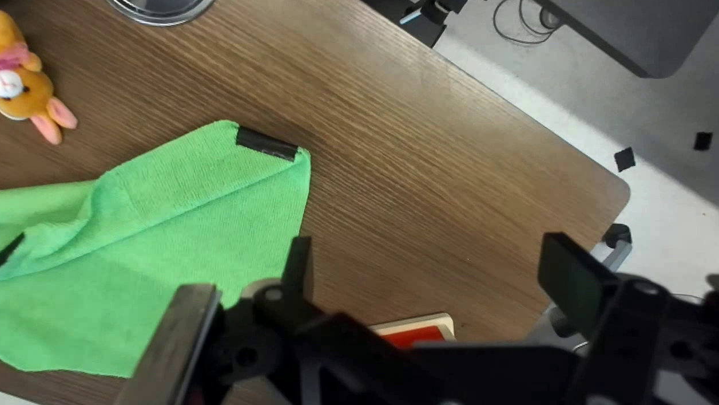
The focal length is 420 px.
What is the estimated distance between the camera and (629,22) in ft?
1.21

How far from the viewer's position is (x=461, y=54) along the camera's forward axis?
1.07m

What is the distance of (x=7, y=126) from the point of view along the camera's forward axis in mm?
348

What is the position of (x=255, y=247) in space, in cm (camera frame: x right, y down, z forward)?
(-9.9, 4.3, 40.0)

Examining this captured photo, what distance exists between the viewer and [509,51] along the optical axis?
108.0 cm

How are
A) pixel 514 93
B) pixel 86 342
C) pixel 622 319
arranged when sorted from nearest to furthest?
pixel 622 319, pixel 86 342, pixel 514 93

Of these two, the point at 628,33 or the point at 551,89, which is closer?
the point at 628,33

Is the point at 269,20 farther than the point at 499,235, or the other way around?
the point at 499,235

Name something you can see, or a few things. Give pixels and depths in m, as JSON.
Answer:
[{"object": "toy rabbit", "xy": [27, 95], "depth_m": 0.325}]

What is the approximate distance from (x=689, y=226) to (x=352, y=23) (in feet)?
4.57

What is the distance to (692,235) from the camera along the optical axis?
1295mm

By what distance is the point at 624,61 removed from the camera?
382 millimetres

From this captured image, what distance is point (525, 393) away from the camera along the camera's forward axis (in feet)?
0.27

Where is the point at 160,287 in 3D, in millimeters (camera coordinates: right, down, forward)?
(-190, 82, 401)

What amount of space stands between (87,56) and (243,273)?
0.740 feet

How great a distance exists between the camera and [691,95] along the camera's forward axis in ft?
3.81

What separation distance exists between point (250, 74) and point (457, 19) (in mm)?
834

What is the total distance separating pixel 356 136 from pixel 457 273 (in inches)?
7.02
